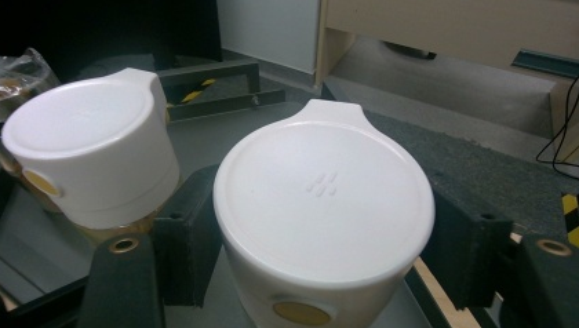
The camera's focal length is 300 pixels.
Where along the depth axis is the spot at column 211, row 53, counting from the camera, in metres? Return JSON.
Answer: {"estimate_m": 1.76}
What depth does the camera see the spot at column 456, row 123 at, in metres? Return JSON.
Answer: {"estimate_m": 1.59}
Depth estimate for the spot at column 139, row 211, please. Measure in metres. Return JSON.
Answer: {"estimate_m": 0.15}
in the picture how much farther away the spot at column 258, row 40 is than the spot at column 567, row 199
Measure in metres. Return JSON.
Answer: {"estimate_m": 0.55}
